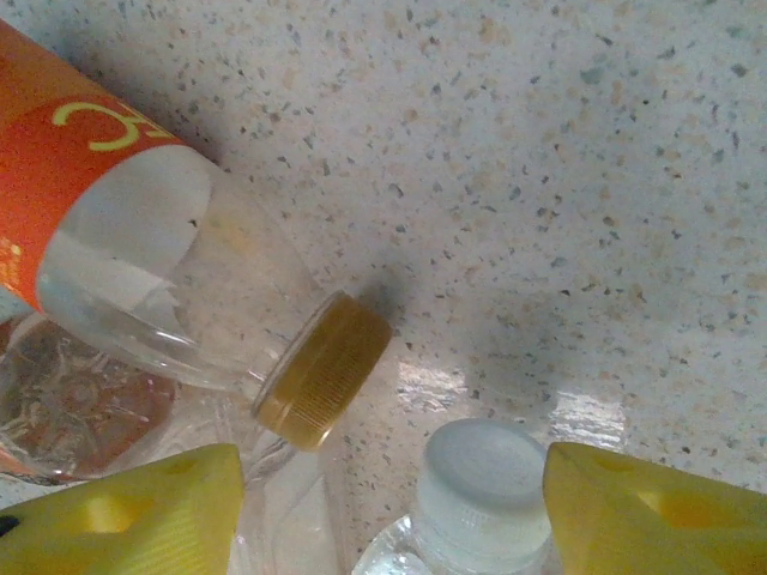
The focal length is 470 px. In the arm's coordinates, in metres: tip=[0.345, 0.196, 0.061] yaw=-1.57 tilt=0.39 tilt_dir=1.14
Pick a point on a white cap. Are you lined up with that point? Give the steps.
White cap: pixel (481, 521)
Spot straight below the gripper: (451, 361)
Offset right in the image ≈ 0.017 m
Offset up in the image ≈ -0.015 m
Image right, in the arm's axes = (cos(yaw), sin(yaw)) = (cos(-1.57), sin(-1.57)) = (0.001, -1.000)
Image up, in the arm's axes = (-sin(yaw), cos(yaw)) = (1.000, 0.001)
Move = offset right × image right + offset up × image up = 0.017 × (0.001, -1.000) + (-0.015) × (1.000, 0.001) = (-0.015, -0.017) m
Target = tip + move = (0.345, 0.196) + (-0.015, -0.017) = (0.330, 0.179) m
Length of the move = √((-0.015)² + (-0.017)²) = 0.023 m
Lined up (within 0.02 m)? 0.023 ≥ 0.02, so no
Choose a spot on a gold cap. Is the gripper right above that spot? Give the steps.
Gold cap: pixel (333, 359)
Spot straight below the gripper: (451, 361)
Offset right in the image ≈ -0.019 m
Offset up in the image ≈ 0.014 m
Image right, in the arm's axes = (cos(yaw), sin(yaw)) = (cos(-1.57), sin(-1.57)) = (0.001, -1.000)
Image up, in the arm's axes = (-sin(yaw), cos(yaw)) = (1.000, 0.001)
Move = offset right × image right + offset up × image up = -0.019 × (0.001, -1.000) + 0.014 × (1.000, 0.001) = (0.014, 0.019) m
Target = tip + move = (0.345, 0.196) + (0.014, 0.019) = (0.359, 0.215) m
Length of the move = √(0.014² + 0.019²) = 0.024 m
Lined up (within 0.02 m)? 0.024 ≥ 0.02, so no
